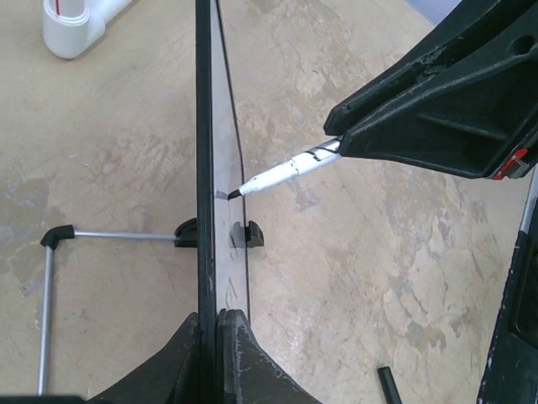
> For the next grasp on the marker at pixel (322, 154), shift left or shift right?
right
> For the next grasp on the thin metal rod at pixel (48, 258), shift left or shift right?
left
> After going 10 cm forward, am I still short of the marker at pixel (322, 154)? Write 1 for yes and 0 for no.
0
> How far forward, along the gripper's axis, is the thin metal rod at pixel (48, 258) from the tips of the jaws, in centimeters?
12.3
